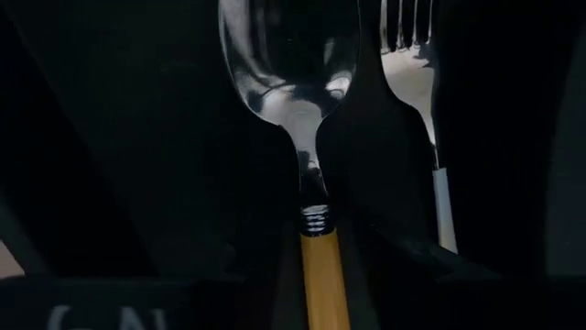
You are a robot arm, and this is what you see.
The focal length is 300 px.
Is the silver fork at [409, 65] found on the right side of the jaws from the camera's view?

yes

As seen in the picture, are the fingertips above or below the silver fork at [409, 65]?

below

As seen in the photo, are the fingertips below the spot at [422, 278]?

no

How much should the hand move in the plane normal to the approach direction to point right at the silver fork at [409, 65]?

right: 0.030 m; up: 0.054 m

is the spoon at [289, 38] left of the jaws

yes

